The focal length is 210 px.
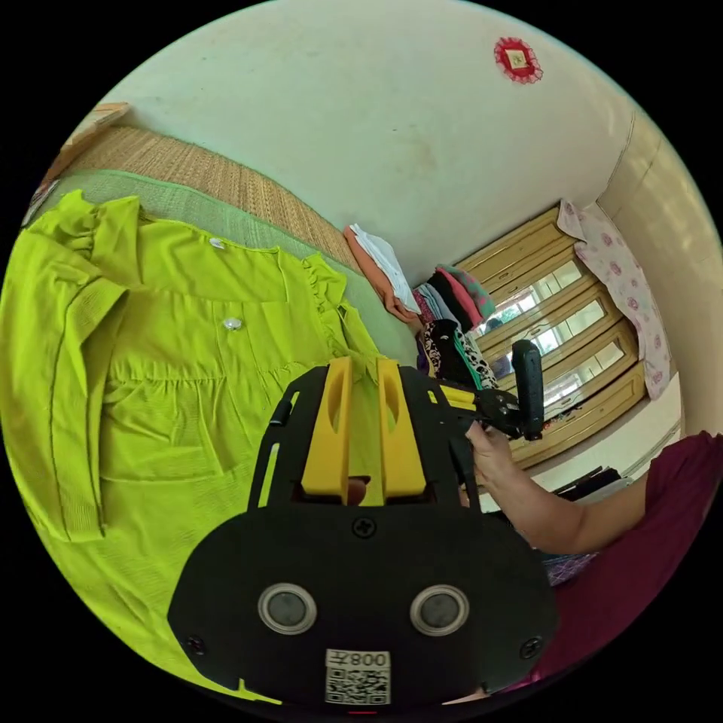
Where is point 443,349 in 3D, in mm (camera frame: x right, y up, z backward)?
(325, 79, -837)

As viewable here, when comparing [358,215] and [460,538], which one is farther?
[358,215]

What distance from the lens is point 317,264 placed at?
425mm

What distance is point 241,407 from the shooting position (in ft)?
0.62

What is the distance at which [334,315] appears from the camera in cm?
38.7

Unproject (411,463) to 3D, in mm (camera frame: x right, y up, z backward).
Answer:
(16, -33, -69)

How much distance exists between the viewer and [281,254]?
35.2 centimetres

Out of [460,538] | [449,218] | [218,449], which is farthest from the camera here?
[449,218]

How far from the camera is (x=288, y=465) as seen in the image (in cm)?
6.7

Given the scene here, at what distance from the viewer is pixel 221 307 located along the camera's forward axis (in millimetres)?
214

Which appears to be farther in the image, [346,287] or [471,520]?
[346,287]

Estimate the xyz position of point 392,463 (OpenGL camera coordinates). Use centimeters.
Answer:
(1.0, -3.3, -6.9)

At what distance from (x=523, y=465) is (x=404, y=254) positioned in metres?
2.00

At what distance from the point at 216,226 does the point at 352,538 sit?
16.40 inches

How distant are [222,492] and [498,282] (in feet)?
6.51

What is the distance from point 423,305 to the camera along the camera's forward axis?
1.29 metres

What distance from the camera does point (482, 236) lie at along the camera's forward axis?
4.386 ft

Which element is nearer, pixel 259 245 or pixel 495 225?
pixel 259 245

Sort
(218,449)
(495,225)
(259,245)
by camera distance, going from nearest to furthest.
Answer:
(218,449)
(259,245)
(495,225)

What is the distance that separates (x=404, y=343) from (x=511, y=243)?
1586 mm

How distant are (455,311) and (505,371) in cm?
76.7

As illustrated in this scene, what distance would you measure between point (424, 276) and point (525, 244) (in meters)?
0.98

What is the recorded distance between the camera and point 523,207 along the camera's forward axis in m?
1.07
